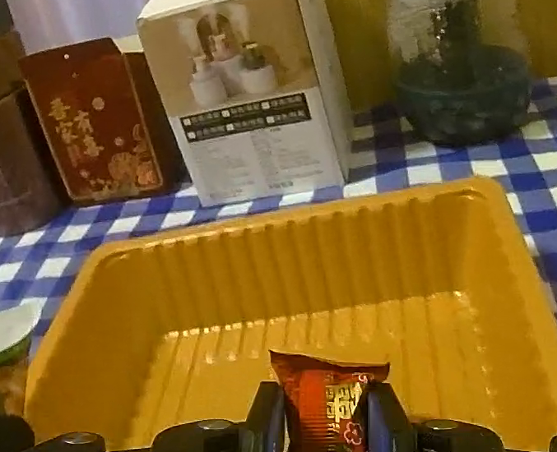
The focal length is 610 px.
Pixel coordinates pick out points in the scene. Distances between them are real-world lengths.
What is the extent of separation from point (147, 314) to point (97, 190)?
231 millimetres

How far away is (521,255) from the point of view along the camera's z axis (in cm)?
29.5

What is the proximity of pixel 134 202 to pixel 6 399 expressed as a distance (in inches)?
16.45

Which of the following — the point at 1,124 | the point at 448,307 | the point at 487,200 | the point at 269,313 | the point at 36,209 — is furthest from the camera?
the point at 36,209

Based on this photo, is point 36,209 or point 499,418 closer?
point 499,418

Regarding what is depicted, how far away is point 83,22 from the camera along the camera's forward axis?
1.47m

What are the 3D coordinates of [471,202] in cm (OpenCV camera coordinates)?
(11.5, -1.5, 35.5)

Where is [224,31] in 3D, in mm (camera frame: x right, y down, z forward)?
(-44, -154, 469)

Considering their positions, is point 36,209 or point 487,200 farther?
point 36,209

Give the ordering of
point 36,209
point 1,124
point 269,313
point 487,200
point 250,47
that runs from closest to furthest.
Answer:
point 487,200 → point 269,313 → point 250,47 → point 1,124 → point 36,209

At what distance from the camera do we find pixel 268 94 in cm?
49.4

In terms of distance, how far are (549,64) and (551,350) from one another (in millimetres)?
467

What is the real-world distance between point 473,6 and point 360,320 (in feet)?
0.91

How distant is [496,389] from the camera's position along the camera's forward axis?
303 millimetres

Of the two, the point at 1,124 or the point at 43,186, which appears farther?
the point at 43,186

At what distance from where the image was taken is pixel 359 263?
0.38m

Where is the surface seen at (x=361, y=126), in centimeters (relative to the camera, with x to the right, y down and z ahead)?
(8.4, -10.1, 61.6)

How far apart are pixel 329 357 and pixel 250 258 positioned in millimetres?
82

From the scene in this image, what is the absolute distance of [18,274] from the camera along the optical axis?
0.54 m

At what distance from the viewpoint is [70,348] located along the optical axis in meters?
0.35

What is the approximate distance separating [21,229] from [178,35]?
278mm

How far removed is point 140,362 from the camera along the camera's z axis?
401 millimetres

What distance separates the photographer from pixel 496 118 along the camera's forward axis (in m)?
0.51
